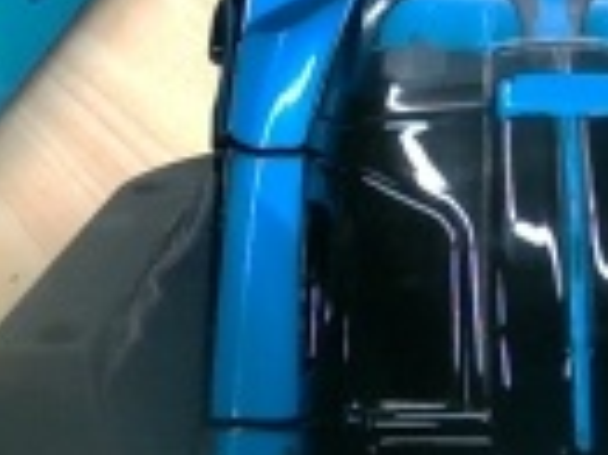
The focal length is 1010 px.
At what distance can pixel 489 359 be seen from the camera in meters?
0.068

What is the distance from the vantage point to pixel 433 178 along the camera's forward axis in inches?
2.94

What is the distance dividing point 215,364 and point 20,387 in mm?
20

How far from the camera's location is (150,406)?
2.75 inches

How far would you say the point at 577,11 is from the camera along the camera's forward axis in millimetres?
78

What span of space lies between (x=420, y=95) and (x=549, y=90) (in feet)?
0.035

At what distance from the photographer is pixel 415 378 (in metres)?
0.069

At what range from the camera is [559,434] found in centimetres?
6.5

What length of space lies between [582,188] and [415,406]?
0.019 m

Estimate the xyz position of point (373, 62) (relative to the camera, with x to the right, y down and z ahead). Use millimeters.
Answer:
(6, -13, 82)

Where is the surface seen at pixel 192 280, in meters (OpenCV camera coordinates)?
(-0.008, 0.004, 0.078)

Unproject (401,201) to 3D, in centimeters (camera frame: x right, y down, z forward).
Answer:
(0.8, -0.2, 7.5)

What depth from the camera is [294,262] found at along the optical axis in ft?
0.260

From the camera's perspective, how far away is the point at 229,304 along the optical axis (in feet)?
0.263

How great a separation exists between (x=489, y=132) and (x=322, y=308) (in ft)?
0.060

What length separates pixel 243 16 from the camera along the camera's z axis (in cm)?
8.8

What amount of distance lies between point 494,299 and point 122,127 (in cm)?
21.8
